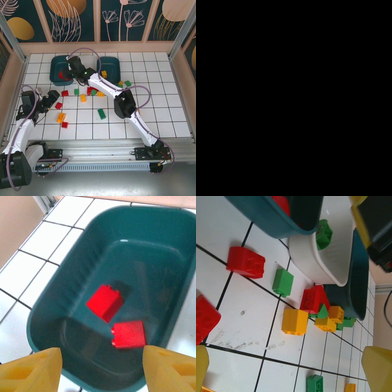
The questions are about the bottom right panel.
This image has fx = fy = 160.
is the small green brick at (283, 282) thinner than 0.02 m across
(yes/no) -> no
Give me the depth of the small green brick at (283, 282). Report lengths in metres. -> 0.271 m
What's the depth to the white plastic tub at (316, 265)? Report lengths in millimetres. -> 287 mm
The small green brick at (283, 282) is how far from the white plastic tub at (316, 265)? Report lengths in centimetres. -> 6.7 cm
